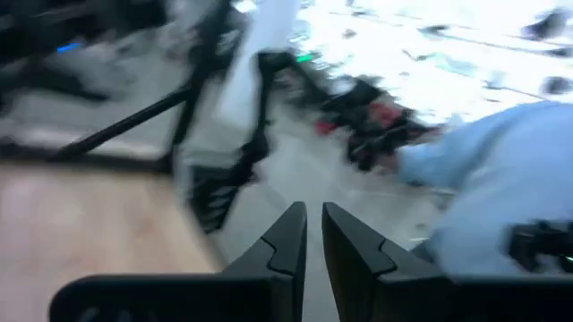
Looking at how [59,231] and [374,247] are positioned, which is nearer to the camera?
[374,247]

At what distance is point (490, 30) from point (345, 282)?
1578 mm

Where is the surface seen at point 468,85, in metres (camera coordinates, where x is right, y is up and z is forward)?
(0.793, 0.345, 1.267)

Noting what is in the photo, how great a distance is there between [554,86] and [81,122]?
63.83 inches

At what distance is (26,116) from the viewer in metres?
0.689

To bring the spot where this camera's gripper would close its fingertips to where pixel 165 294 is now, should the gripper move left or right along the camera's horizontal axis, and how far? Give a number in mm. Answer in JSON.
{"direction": "left", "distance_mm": 25}

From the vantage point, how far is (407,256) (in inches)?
2.63

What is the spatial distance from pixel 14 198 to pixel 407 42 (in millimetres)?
1645

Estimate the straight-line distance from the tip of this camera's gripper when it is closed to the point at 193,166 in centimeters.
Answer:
78.5

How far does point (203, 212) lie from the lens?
0.858m

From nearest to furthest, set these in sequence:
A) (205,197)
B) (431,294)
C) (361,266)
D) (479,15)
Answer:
(431,294) < (361,266) < (205,197) < (479,15)

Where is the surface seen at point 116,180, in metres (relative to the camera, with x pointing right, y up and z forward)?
(-0.390, -0.038, 0.652)

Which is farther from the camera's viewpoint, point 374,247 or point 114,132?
point 114,132

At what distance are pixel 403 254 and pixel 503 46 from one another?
152.4 centimetres

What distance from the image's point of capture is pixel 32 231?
438 millimetres

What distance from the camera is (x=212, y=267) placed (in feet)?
1.753

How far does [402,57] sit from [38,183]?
155.7 centimetres

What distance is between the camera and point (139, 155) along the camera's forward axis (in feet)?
2.492

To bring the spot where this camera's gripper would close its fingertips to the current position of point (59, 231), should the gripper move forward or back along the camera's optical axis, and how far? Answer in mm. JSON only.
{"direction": "forward", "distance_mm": 350}

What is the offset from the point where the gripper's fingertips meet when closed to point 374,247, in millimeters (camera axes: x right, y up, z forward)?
(11, -1, -39)

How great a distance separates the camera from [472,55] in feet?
4.194

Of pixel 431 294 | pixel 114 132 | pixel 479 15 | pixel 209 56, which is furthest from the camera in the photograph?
pixel 479 15

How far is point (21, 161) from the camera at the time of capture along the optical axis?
564 mm

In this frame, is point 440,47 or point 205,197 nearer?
point 205,197

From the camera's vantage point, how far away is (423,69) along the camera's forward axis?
1.422 metres

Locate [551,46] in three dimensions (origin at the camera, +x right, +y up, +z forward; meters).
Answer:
(1.005, 0.448, 1.101)

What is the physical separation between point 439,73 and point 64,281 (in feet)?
5.010
